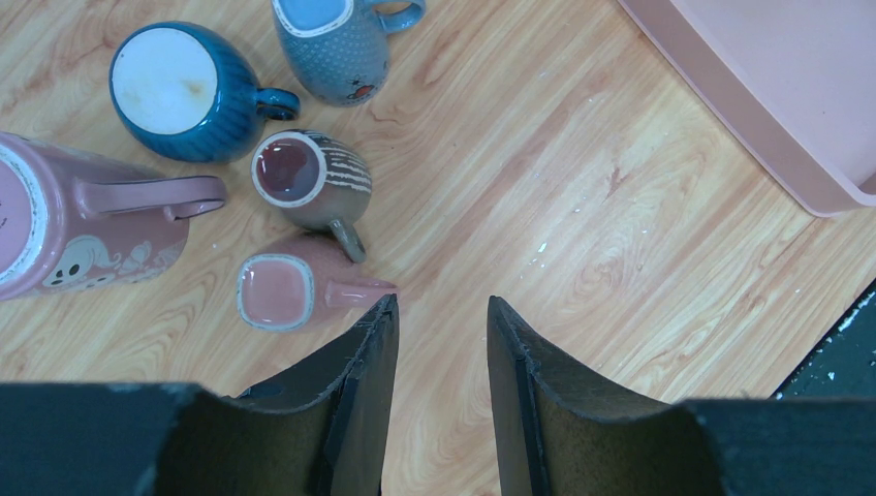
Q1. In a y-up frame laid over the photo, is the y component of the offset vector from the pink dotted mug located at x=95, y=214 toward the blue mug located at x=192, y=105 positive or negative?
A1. Positive

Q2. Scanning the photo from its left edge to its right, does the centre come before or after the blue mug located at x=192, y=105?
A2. After

